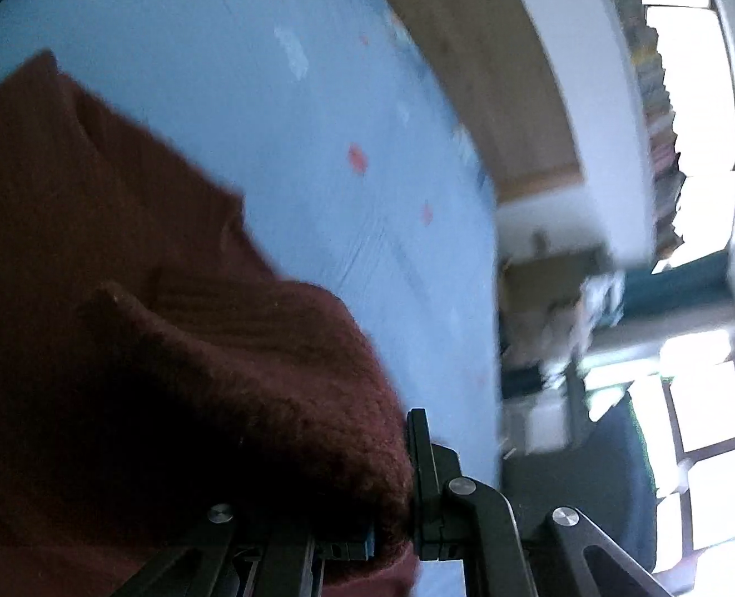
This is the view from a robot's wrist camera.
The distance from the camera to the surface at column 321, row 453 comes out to 0.07m.
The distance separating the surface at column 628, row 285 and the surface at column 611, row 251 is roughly 0.32m.
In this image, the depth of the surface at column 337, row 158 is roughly 0.38m.
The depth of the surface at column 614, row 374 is 1.88m.
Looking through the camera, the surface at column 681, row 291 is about 1.60m away.
